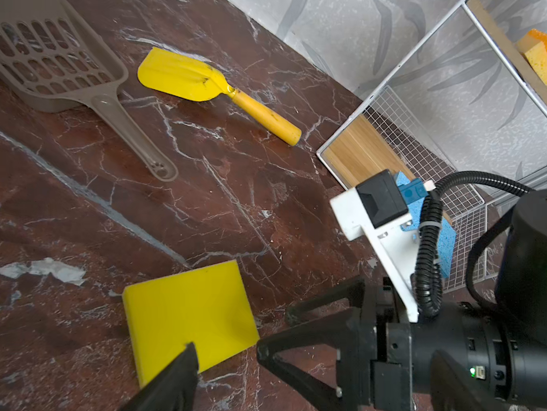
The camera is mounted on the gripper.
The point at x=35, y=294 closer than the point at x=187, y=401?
No
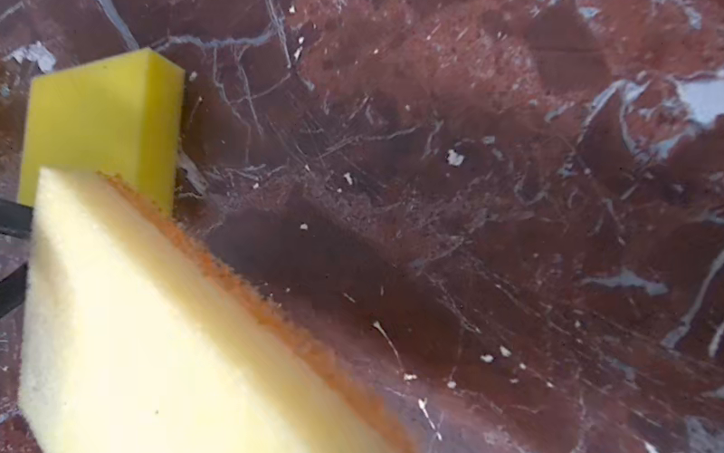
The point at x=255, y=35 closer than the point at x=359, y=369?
No
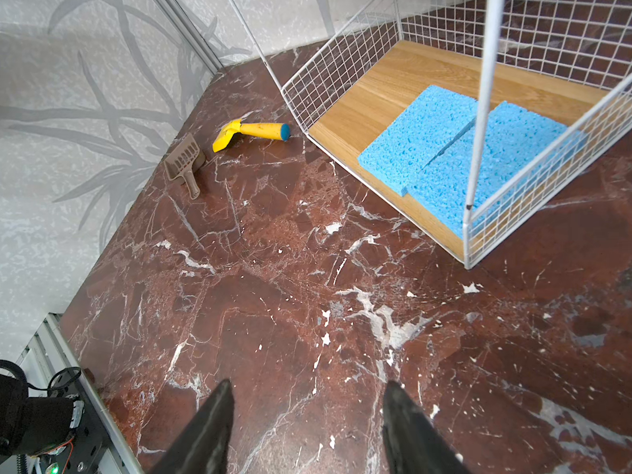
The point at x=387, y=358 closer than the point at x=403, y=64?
Yes
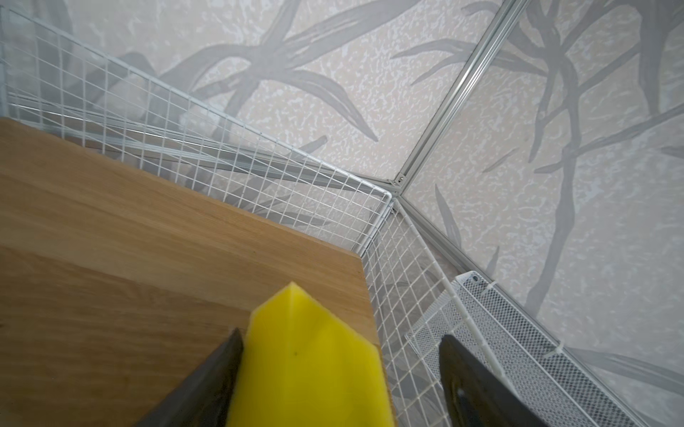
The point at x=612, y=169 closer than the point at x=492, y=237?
Yes
